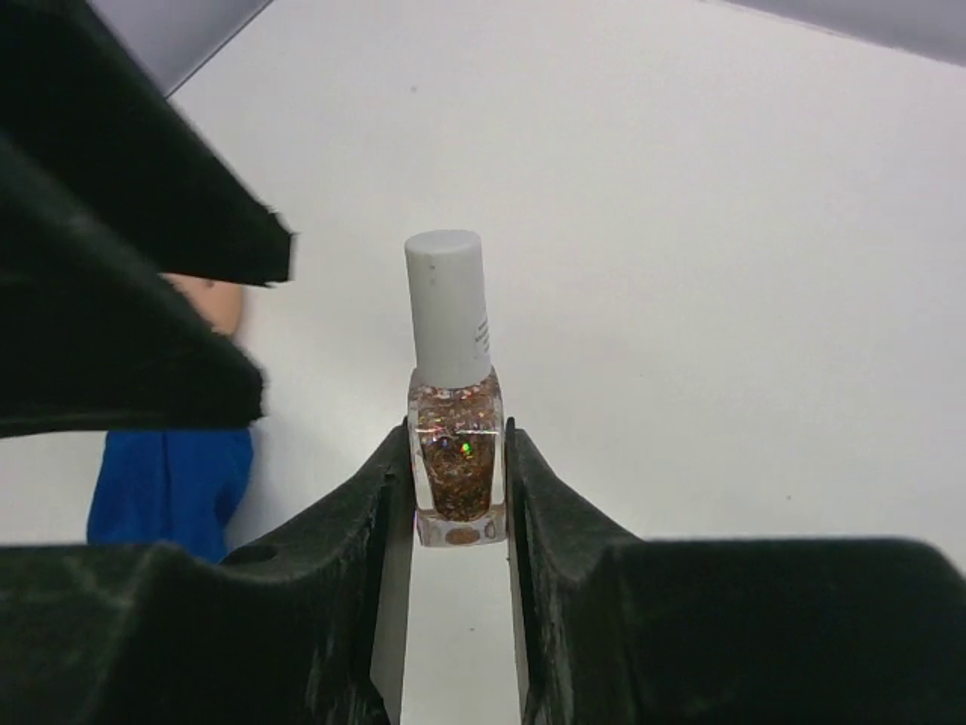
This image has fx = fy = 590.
**Question:** The white cap at pixel x=444, y=260 or the small bottle: which is more compact in the real world?
a. the small bottle
b. the white cap
**Answer:** b.

**Question:** To bring the white cap at pixel x=444, y=260 over to the small bottle, does the robot need to move it down or up in the image?
a. up
b. down
**Answer:** b.

